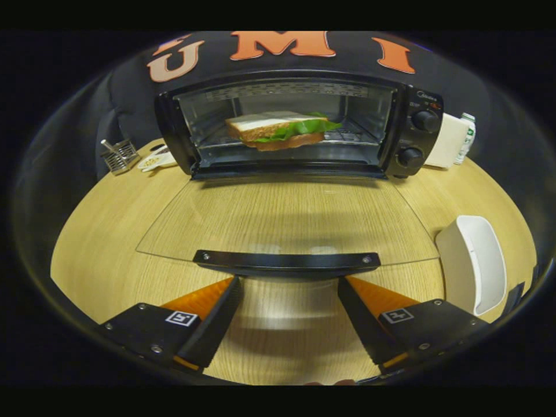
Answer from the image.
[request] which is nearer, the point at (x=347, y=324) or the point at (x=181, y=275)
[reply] the point at (x=347, y=324)
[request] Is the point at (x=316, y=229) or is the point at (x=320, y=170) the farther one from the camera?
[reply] the point at (x=320, y=170)
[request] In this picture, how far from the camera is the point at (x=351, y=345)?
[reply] approx. 10.8 cm
